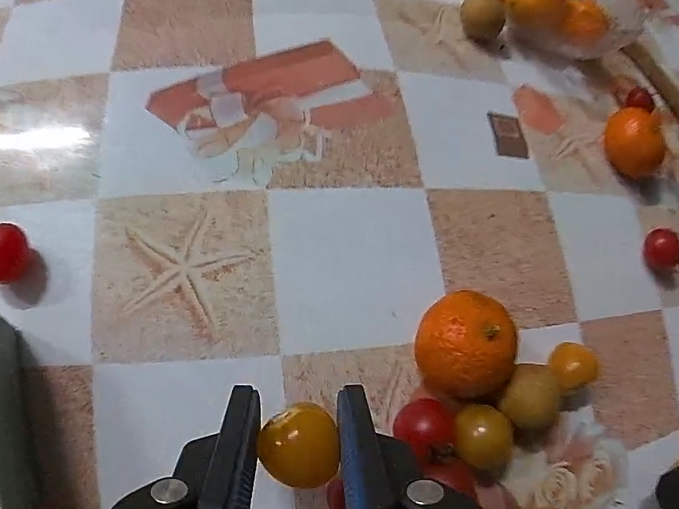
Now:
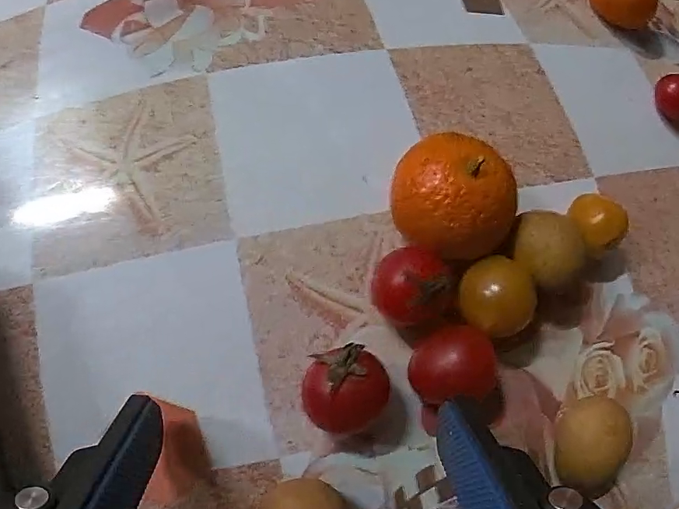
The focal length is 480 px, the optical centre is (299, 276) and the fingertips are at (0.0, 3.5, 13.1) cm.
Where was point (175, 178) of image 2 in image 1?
[232, 290]
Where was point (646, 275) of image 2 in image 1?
[607, 407]
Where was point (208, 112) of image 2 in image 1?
[265, 230]
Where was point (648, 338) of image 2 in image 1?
[599, 460]
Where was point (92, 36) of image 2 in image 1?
[158, 123]
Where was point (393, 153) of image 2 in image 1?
[420, 293]
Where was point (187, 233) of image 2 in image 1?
[240, 344]
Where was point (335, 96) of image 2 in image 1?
[377, 231]
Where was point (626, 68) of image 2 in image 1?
[624, 216]
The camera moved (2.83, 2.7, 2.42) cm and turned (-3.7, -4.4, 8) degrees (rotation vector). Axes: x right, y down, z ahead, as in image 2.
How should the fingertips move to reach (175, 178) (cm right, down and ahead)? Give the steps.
In image 1: (232, 290)
Lens distortion: small
Corrected for the turn = (232, 290) rotated by (3.7, 4.4, -8) degrees = (270, 266)
Shift in x = 270 - 175 = 95 px
Pixels from centre = 270 - 299 = -29 px
Depth = (focal length * move right - pixels from centre * move ahead) / shift = (480 * 2.83 - (-29) * 2.42) / 95 = (1358.4 - (-70.18)) / 95 = 1428.58 / 95 = 15.0 cm
Right of the camera: about -4.0 cm
Down from the camera: about -3.2 cm
Offset = (right, down, depth) - fingertips = (-4.0, -3.2, 15.0) - (0.0, 3.5, 13.1) = (-4.0, -6.7, 1.9) cm
Would closing now pinch that exact spot? no
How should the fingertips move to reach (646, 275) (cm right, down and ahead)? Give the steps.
In image 1: (607, 407)
Lens distortion: too large to triangulate
Depth: about 14.2 cm
Right of the camera: about 12.7 cm
Down from the camera: about 0.0 cm
Offset = (right, down, depth) - fingertips = (12.7, 0.0, 14.2) - (0.0, 3.5, 13.1) = (12.7, -3.5, 1.1) cm
Would closing now pinch that exact spot? no
